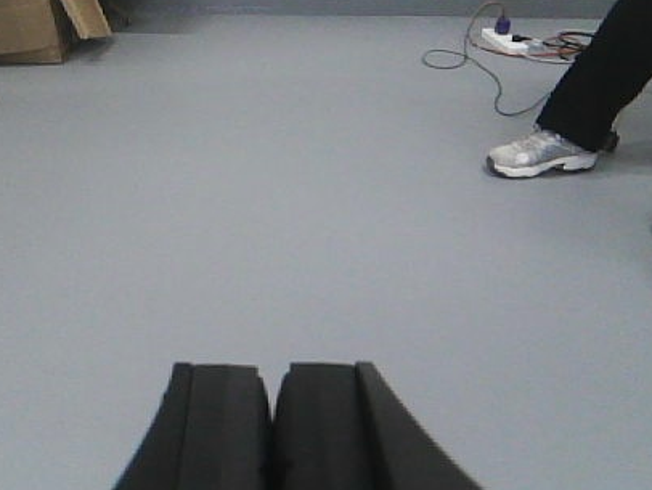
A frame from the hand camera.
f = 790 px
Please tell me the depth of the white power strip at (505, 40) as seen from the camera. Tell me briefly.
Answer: It's roughly 2.89 metres from the lens.
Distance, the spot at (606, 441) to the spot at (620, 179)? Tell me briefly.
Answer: Close to 0.96 metres.
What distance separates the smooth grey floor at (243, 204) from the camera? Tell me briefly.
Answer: Somewhere near 1.91 metres.
